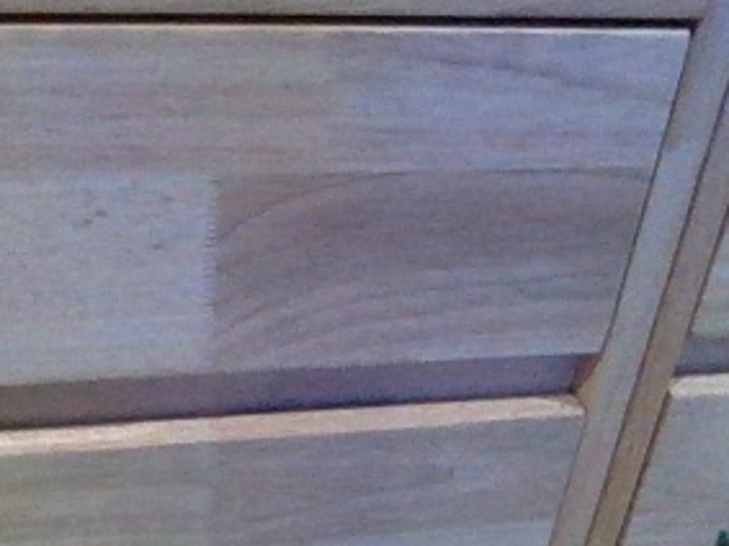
How much distance separates the camera from the spot at (256, 197), in centimeters? Tell me briefly.

About 35.5 centimetres.

If I'm looking through this camera, how far away is the spot at (403, 526), in centimeters? Tell me briefly.

Roughly 45.3 centimetres from the viewpoint.

How far from the camera would you say the spot at (397, 462) is, in centimeters? Tell me briefly.

Approximately 43.3 centimetres.

How far back from the lens is the spot at (565, 263), in centimeters? Tell me briefly.

Close to 41.2 centimetres.

